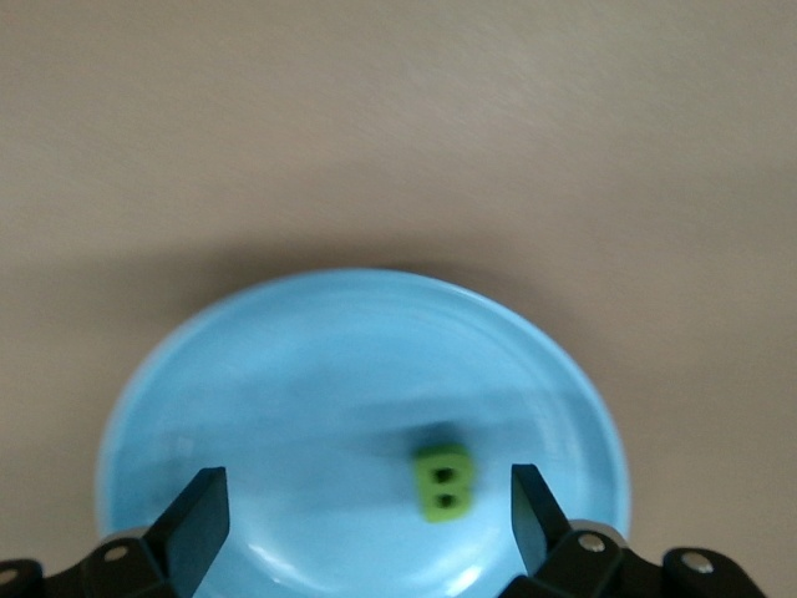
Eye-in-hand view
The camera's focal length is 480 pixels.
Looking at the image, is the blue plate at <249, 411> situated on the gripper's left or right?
left
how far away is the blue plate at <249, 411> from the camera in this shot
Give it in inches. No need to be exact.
roughly 7 inches
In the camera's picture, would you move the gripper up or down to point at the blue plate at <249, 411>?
up
